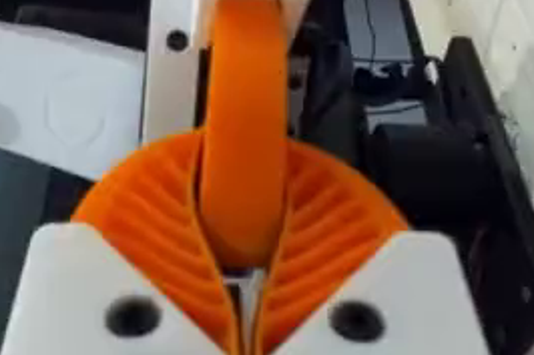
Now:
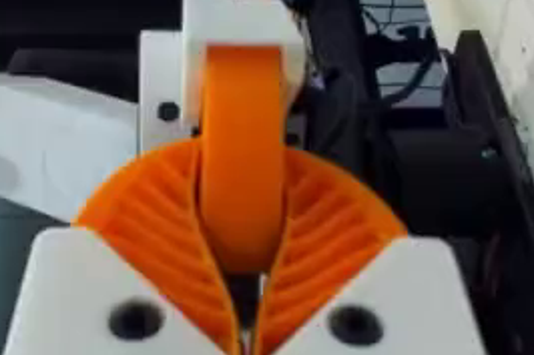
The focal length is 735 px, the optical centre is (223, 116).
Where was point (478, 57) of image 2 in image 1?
[468, 60]
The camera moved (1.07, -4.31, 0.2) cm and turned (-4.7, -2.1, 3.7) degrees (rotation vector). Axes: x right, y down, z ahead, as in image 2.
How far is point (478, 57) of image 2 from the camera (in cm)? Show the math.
Match in image 1: (468, 60)
Lens distortion: small
Corrected for the turn = (468, 60) rotated by (4.7, 2.1, -3.7) degrees = (495, -19)
Parallax in y = -19 - 57 = -76 px
Pixels from centre = -19 - 116 = -135 px
Depth = (focal length * move down - pixels from centre * move ahead) / parallax = (735 * (-4.31) - (-135) * 0.2) / (-76) = (-3167.85 - (-27)) / (-76) = -3140.85 / (-76) = 41.3 cm
